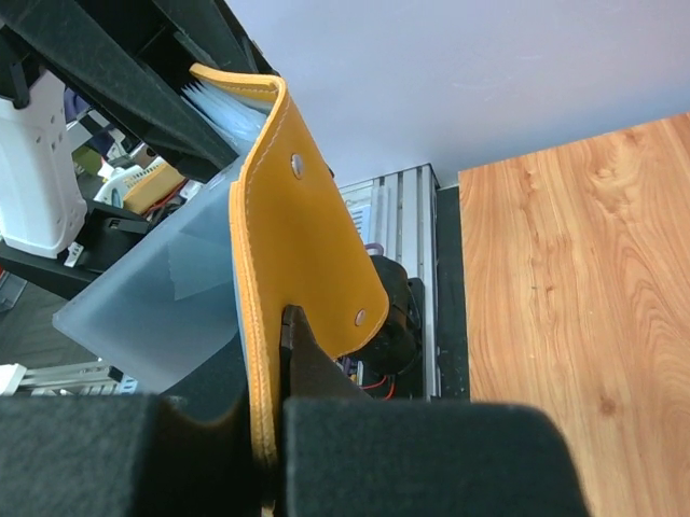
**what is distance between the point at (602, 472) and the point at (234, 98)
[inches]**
16.3

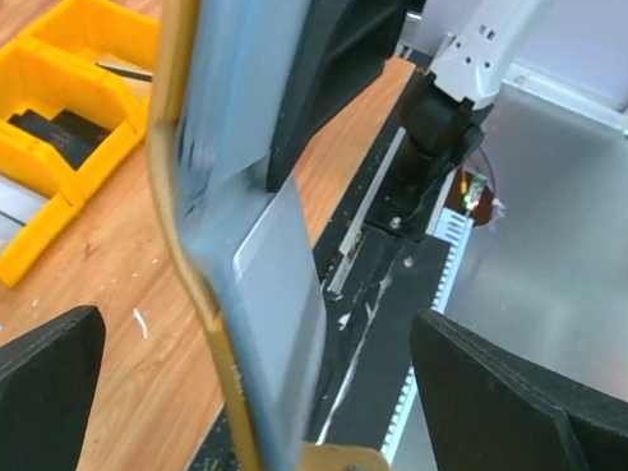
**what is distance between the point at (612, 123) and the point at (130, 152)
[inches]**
27.0

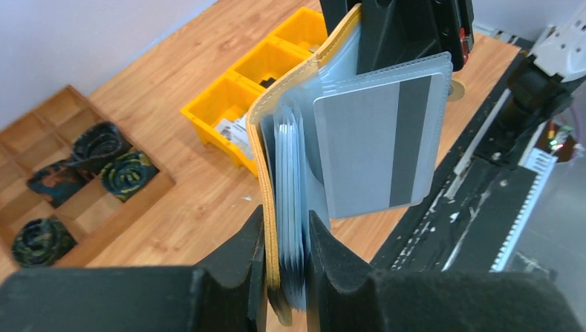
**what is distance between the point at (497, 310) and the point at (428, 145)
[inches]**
5.2

